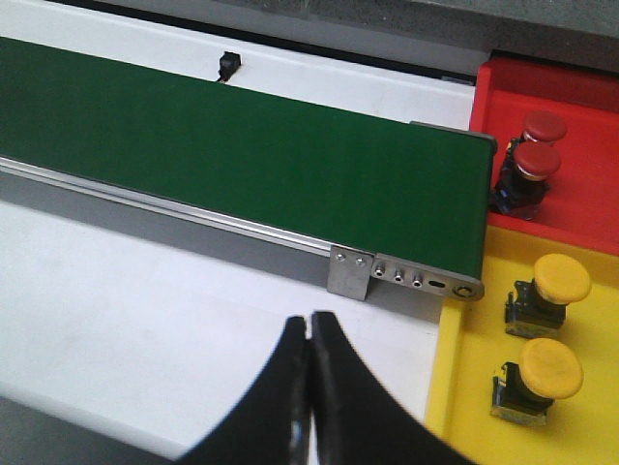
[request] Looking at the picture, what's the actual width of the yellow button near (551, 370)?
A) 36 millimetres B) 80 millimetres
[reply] A) 36 millimetres
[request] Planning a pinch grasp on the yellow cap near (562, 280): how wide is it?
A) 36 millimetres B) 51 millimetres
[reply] A) 36 millimetres
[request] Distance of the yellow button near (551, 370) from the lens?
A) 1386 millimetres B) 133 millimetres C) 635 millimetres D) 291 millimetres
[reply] D) 291 millimetres
